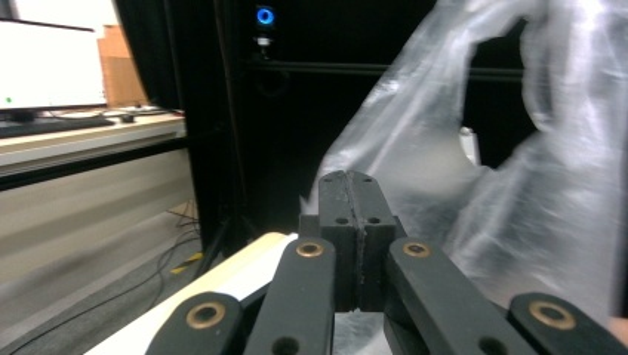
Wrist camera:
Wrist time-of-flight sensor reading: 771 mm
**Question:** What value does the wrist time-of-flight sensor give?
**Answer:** The wrist time-of-flight sensor reads 771 mm.

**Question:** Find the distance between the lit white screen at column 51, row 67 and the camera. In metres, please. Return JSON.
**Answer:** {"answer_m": 1.45}

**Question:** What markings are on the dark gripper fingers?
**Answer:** Round holes, some with brass-coloured rings

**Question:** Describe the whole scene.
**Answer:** A dark two-fingered gripper reaches into the view from the bottom, with its fingertips together in front of a large sheet of clear, crinkled plastic. Behind it is a black backdrop with a dark frame and a device showing a glowing blue ring. On the left, a bright monitor sits on a desk, with cables on the floor below.

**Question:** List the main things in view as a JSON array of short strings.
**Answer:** ["gripper", "clear plastic", "monitor", "desk", "cables", "black backdrop", "device with a blue ring light"]

